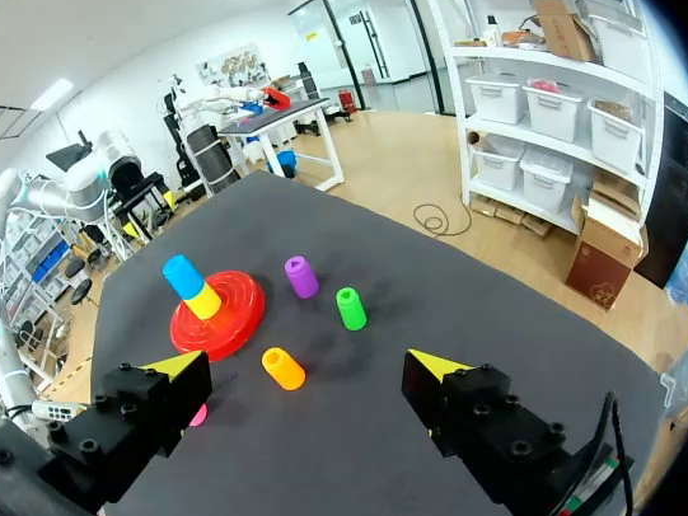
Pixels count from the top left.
Input: depth of pixel (309, 369)
I need it in inches.
Output: Its depth is about 11.8 in.
Input: Compute the depth of pixel (327, 233) in camera coordinates. I need it in inches.
Output: Depth: 19.3 in.
Input: Estimate the real-world distance between pixel (388, 54) and pixel (504, 313). I need it in inches.
Output: It comes to 154.1 in.
Input: Looking at this photo, would you say pixel (388, 54) is nearer to the camera than pixel (504, 313)? Write 1 for yes and 0 for no.
Output: 0
Input: Pick the farther one: pixel (150, 132) or pixel (313, 488).
Output: Pixel (150, 132) lies farther out.
